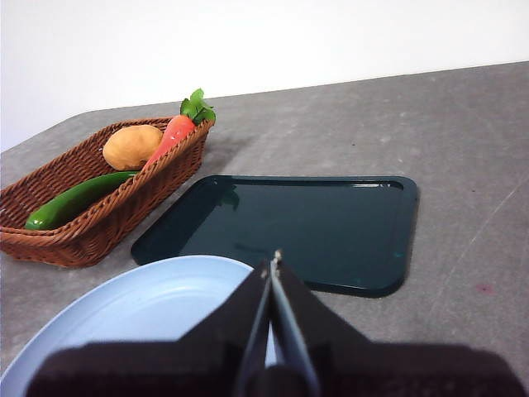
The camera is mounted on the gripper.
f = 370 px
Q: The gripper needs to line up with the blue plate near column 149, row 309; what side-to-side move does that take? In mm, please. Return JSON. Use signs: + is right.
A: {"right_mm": -103}
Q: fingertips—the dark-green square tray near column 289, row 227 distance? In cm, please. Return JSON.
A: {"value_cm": 24}
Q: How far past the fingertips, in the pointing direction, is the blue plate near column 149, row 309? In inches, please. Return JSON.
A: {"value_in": 6}
